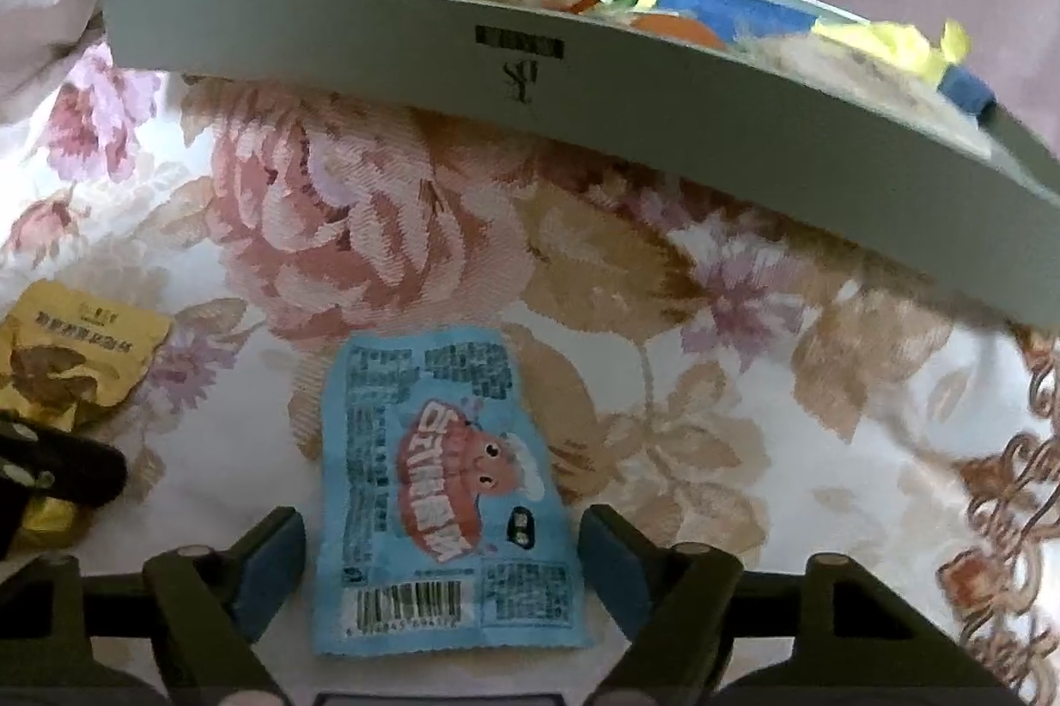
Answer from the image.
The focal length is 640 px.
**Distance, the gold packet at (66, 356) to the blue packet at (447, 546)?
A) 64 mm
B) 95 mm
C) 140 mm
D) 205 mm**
C

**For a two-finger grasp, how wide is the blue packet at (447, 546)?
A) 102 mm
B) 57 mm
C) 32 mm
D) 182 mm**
B

